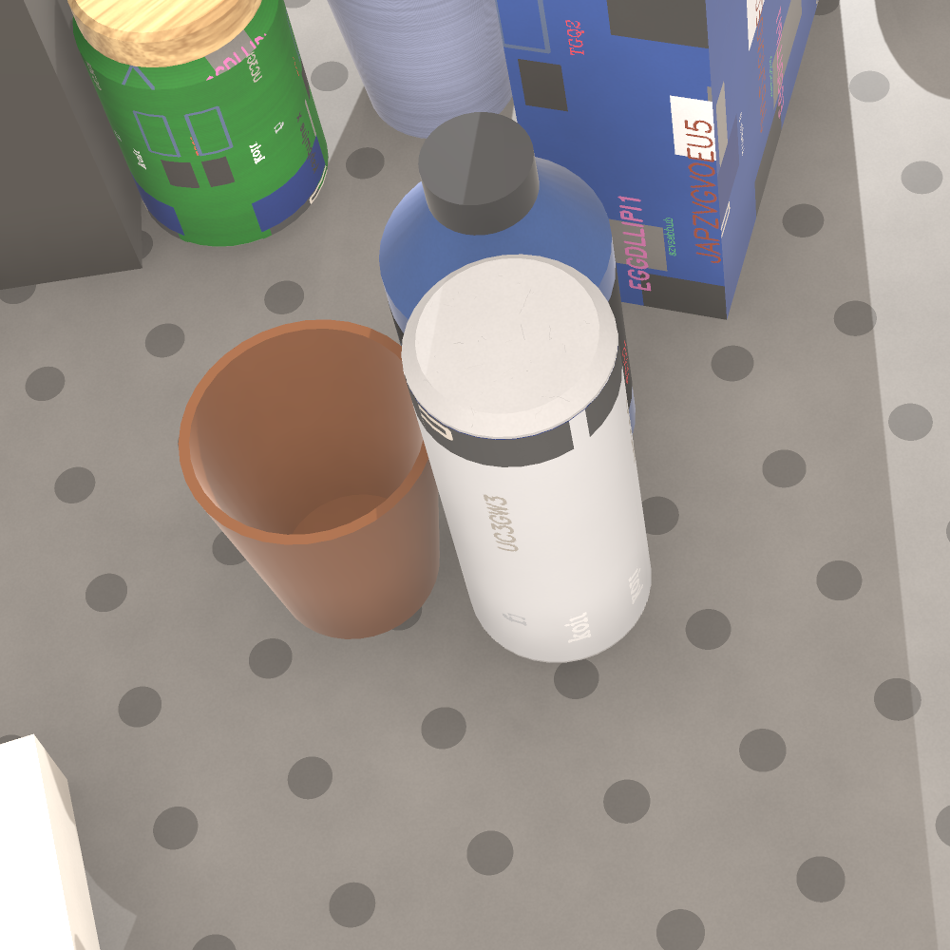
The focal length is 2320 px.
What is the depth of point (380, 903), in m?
0.634
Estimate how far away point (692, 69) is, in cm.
61.3
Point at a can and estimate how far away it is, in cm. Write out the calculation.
Pixel: (532, 452)
Endpoints: (433, 473), (632, 444)
Span in pixels = √((632 - 433)² + (473 - 444)²) = 201 px
True span ≈ 5.1 cm
Depth = focal length × true span / span in pixels = 2320 × 5.1 / 201 = 58.9 cm
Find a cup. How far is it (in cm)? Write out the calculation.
Pixel: (318, 466)
Endpoints: (271, 328), (350, 639)
Span in pixels = √((350 - 271)² + (639 - 328)²) = 321 px
True span ≈ 9.6 cm
Depth = focal length × true span / span in pixels = 2320 × 9.6 / 321 = 69.4 cm
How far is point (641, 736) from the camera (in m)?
0.649
